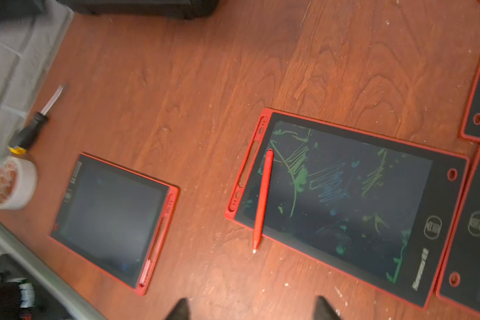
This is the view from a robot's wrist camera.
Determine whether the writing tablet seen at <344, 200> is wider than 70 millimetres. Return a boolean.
true
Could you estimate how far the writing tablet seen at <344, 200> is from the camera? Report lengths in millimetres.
250 millimetres
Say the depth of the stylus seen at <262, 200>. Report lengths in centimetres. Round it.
28 centimetres
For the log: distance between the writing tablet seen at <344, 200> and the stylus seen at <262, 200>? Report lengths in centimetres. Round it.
9 centimetres
